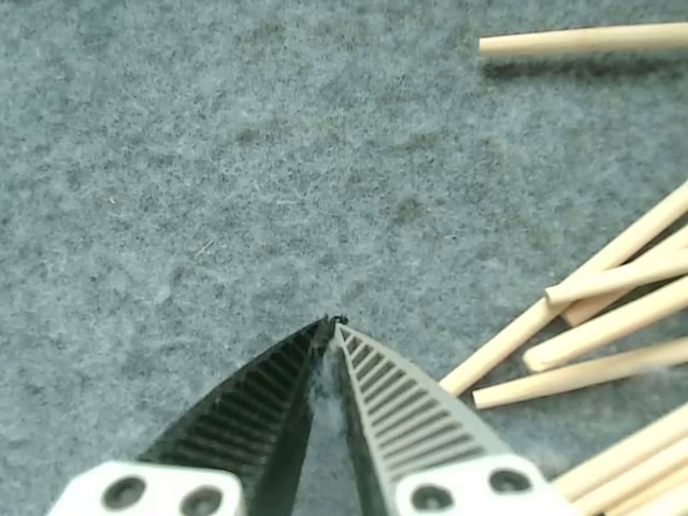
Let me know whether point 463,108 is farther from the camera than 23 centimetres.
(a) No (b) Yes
a
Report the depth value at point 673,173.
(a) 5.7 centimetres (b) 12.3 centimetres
b
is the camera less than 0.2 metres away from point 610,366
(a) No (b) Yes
b
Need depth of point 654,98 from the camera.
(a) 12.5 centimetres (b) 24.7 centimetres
a
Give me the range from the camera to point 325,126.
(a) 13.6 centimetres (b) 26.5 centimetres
a
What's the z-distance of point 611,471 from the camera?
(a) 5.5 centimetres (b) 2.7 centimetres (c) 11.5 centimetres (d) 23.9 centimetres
c
